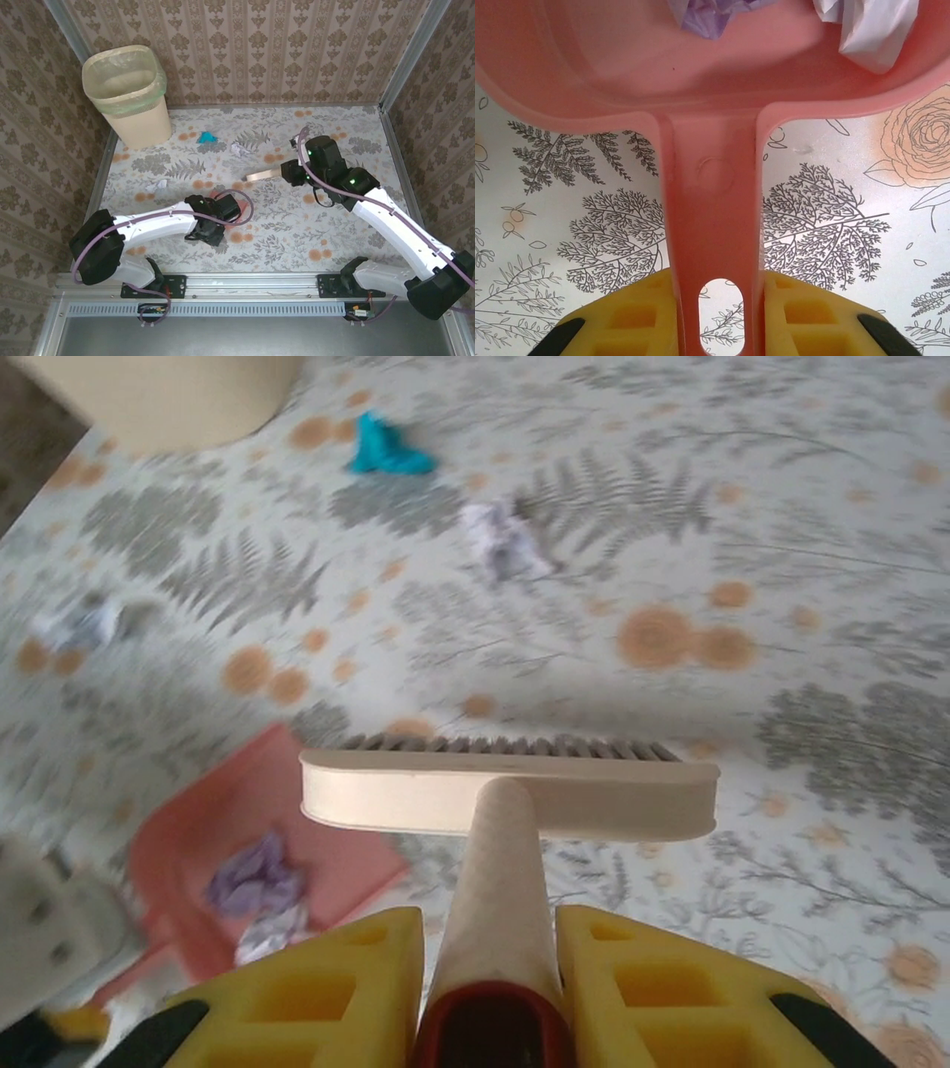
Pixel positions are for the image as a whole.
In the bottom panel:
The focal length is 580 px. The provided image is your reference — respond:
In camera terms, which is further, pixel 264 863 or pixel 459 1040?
pixel 264 863

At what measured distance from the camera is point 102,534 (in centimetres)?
53.4

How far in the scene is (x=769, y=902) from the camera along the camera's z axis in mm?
294

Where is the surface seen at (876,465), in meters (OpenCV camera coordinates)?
(0.261, -0.161, 0.376)

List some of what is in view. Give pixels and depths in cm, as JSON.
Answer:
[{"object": "brush", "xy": [505, 790], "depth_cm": 18.6}]

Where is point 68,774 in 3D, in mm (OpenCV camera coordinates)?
(-311, 48, 433)

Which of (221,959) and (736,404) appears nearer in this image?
(221,959)

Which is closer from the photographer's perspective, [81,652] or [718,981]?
[718,981]

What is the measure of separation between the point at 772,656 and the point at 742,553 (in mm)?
76

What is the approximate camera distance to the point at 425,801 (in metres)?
0.20

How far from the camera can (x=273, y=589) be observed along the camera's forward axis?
457mm

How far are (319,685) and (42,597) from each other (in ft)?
1.03

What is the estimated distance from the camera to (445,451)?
47.1 centimetres

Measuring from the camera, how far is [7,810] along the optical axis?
1.423 feet

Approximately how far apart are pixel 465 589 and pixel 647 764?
0.24m

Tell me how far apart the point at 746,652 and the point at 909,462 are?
0.17 meters

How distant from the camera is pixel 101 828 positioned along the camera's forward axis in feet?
1.34

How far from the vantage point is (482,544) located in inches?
15.10
